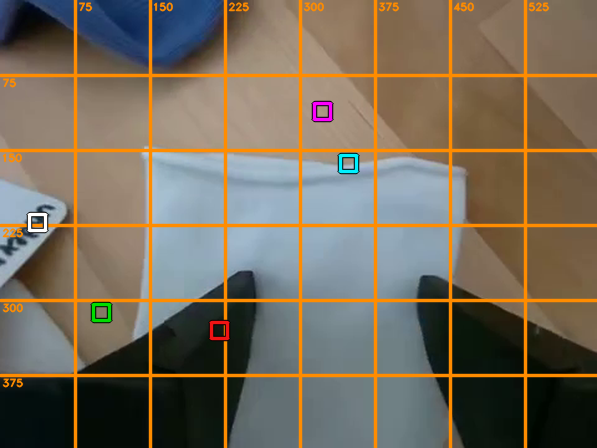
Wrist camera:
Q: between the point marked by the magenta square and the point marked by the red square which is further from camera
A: The point marked by the magenta square.
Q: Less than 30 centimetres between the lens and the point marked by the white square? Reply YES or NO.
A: YES.
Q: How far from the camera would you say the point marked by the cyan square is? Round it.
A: 12 centimetres.
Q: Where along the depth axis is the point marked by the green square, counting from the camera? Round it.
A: 11 centimetres.
